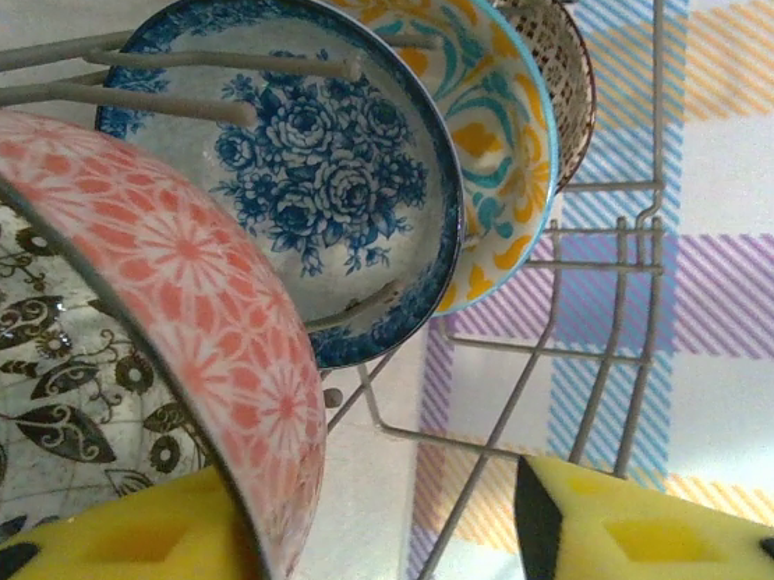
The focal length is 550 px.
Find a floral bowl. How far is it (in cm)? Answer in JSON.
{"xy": [340, 183], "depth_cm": 20.2}
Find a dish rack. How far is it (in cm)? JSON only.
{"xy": [638, 239], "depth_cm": 41.3}
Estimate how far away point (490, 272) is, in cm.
18.8
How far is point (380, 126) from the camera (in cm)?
18.0
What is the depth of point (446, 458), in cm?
48.1
